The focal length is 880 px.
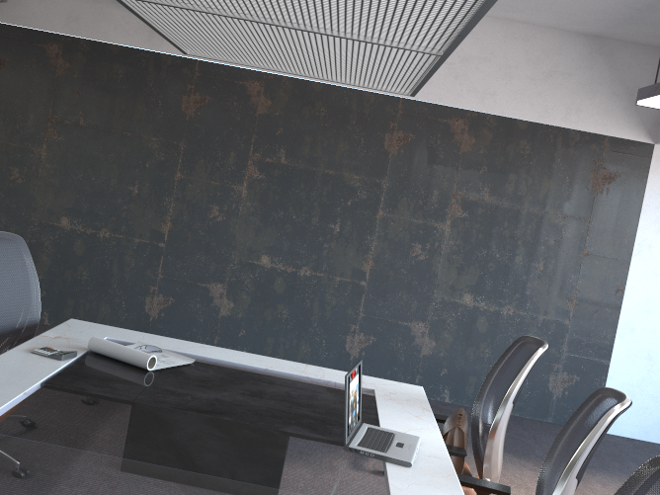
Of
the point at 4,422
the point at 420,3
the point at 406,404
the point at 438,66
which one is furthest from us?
the point at 406,404

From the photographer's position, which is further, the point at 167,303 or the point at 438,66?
the point at 167,303

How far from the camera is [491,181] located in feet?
24.9

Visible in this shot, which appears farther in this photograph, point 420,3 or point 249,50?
point 249,50

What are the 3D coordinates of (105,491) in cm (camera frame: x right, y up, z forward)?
(-64, -69, 251)

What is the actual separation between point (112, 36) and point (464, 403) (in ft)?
14.6

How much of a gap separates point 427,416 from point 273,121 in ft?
13.5

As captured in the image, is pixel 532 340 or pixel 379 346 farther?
pixel 379 346

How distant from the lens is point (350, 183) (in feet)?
25.0

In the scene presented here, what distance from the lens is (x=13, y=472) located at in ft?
8.25

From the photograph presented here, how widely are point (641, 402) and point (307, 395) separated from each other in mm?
4695

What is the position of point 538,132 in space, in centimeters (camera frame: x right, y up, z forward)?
(180, 99, 756)

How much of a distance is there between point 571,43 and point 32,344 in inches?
212

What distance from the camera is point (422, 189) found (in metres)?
7.61

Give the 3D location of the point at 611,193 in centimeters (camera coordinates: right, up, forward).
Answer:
(242, 47, 759)

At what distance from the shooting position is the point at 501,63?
24.7 ft

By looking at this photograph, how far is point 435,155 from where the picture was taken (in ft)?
24.9

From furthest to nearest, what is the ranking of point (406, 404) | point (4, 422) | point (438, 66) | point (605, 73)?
point (605, 73), point (406, 404), point (438, 66), point (4, 422)

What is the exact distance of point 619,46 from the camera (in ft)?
24.6

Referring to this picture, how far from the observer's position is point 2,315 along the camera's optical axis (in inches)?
168

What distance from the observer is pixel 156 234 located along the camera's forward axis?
767cm

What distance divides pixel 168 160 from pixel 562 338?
3768 mm

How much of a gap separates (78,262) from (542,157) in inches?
164
